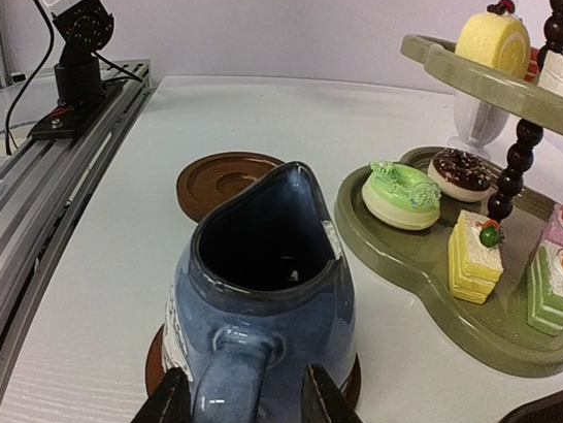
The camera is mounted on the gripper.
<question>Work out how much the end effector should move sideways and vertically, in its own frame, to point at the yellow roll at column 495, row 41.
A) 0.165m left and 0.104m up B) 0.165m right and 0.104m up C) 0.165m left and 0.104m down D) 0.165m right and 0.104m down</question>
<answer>B)</answer>
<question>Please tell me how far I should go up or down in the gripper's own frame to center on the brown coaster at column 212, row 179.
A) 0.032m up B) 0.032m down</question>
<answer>B)</answer>
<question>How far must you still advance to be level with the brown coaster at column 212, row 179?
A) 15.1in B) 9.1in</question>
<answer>B)</answer>
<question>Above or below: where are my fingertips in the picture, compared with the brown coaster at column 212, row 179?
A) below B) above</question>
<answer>A)</answer>
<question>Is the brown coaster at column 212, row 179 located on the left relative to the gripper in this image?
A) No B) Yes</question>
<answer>B)</answer>
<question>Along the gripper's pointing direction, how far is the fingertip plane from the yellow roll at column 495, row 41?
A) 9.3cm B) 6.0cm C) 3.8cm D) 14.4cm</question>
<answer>D)</answer>
